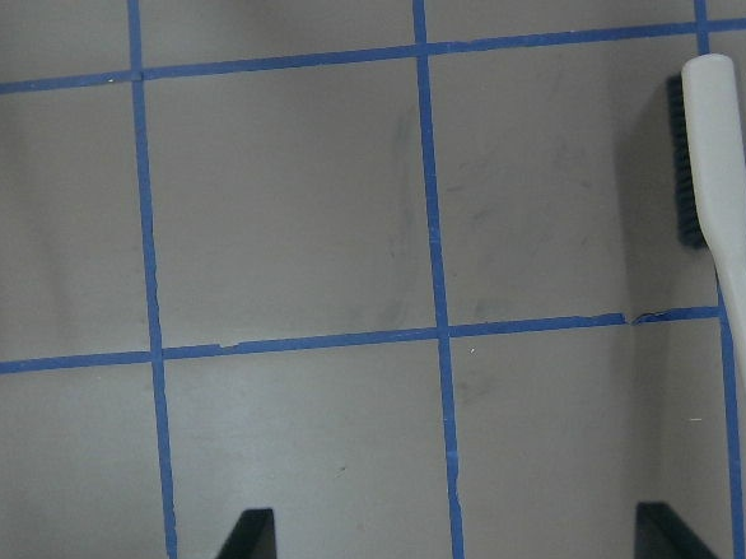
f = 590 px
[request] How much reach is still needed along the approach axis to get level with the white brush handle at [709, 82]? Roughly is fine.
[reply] 31 centimetres from the fingertips.
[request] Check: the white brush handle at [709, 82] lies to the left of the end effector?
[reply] No
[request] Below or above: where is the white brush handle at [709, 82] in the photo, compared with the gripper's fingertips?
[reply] The white brush handle at [709, 82] appears above the gripper's fingertips in the photo.
